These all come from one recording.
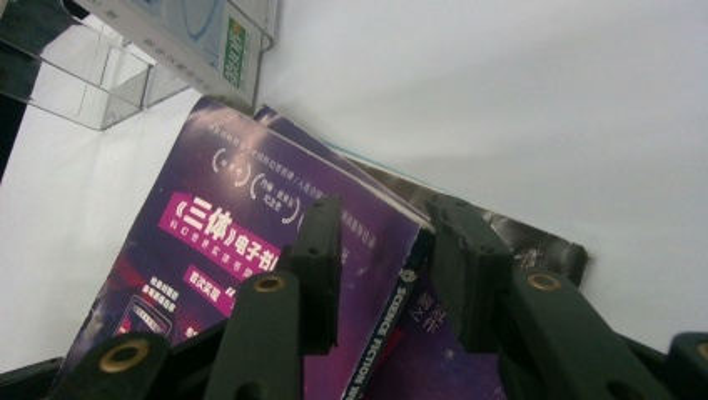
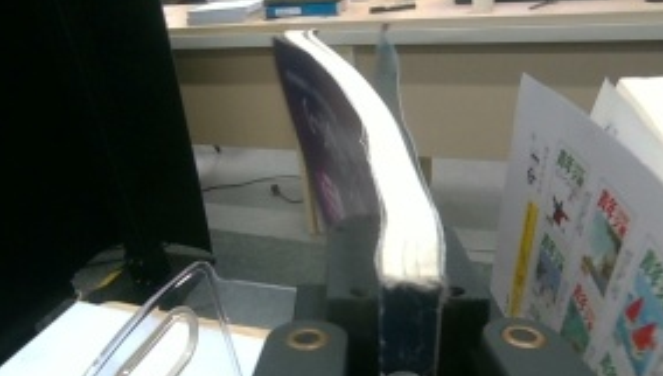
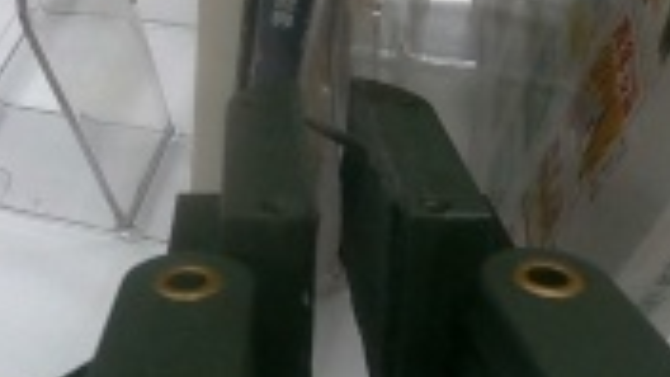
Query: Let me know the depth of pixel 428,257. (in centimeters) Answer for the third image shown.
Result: around 8.0 centimetres
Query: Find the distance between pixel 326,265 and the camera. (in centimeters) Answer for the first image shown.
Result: around 7.2 centimetres
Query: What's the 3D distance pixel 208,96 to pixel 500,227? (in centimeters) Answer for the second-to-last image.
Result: around 163.9 centimetres
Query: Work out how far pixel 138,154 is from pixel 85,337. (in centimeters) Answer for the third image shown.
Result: around 6.4 centimetres
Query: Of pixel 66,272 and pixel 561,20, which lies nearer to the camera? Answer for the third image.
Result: pixel 561,20
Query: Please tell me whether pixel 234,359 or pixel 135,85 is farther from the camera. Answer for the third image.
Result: pixel 135,85
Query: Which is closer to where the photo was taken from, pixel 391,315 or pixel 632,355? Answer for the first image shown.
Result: pixel 632,355
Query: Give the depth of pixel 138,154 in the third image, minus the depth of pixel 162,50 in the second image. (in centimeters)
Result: -98.2 centimetres
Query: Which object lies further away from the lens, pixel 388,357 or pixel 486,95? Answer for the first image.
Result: pixel 486,95
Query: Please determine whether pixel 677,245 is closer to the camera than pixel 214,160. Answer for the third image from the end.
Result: yes
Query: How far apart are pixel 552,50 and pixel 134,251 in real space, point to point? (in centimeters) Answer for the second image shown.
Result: around 131.5 centimetres
